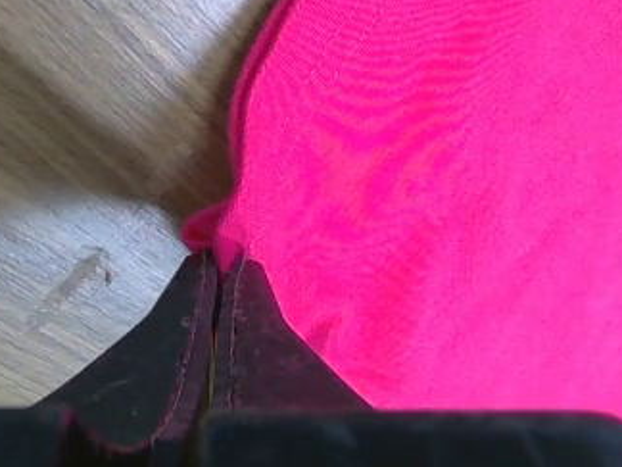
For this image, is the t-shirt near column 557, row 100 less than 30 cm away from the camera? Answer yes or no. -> yes
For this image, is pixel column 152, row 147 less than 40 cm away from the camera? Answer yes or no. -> yes
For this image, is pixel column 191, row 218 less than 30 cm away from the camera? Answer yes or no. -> yes
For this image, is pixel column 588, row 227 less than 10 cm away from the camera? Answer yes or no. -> no
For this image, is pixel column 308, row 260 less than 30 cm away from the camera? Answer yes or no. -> yes
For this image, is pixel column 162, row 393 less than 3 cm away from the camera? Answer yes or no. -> no
